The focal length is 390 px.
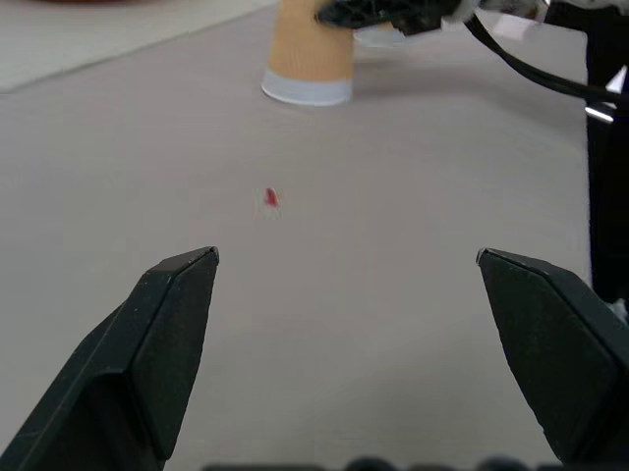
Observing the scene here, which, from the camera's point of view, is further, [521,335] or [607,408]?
[521,335]

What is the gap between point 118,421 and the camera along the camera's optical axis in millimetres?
60

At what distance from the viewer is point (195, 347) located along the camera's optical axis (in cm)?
8.2

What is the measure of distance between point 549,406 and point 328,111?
0.273 meters

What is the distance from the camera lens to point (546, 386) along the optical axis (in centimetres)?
7.4

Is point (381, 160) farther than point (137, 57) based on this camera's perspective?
No

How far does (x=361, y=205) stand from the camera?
221 millimetres

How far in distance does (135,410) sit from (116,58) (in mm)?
371

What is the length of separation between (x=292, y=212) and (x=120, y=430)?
0.519 ft

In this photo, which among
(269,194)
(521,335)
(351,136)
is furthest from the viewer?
(351,136)

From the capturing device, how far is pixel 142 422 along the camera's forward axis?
6.3 cm

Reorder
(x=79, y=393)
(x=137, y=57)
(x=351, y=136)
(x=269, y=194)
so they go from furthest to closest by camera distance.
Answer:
(x=137, y=57), (x=351, y=136), (x=269, y=194), (x=79, y=393)

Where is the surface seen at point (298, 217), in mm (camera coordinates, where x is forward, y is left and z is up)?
(209, 8, 10)

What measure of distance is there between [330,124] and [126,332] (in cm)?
25.3

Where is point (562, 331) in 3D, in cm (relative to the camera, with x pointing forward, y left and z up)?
(6.9, -4.5, -1.7)

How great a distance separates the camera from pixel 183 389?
75 mm

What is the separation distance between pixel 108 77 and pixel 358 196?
9.34 inches

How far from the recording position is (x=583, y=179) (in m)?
0.271

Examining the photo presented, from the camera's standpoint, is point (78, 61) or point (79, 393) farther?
point (78, 61)

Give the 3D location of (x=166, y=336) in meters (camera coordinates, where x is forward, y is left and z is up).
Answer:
(0.069, 0.026, -0.018)

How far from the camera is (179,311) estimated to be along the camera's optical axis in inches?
2.95

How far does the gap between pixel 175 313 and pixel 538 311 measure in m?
0.070

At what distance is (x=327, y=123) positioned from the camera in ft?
0.962
